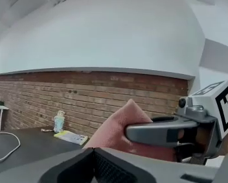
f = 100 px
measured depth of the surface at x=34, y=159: 12 inches
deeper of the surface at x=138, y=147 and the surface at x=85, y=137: the surface at x=85, y=137
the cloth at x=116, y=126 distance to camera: 6 inches
